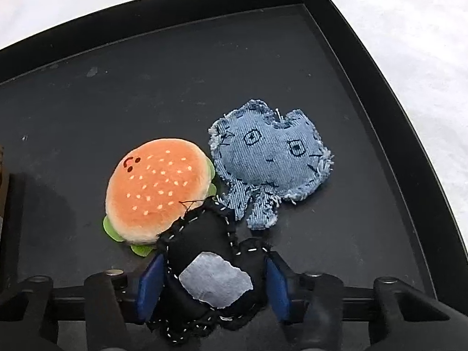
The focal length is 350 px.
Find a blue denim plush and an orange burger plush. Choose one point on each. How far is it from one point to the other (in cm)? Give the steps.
Blue denim plush: at (275, 162), depth: about 16.6 cm
Orange burger plush: at (157, 190), depth: about 15.4 cm
Difference across the image: about 5.7 cm
Depth difference = 16.6 - 15.4 = 1.2 cm
Straight-line distance = sqrt(difference across the image^2 + depth difference^2) = sqrt(5.7^2 + 1.2^2) = 5.8 cm
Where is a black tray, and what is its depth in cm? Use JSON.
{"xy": [351, 55], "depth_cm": 19.8}
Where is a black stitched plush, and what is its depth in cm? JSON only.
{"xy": [196, 236], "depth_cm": 13.5}
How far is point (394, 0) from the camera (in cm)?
26.1
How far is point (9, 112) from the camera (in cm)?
24.6
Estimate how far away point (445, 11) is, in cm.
24.5
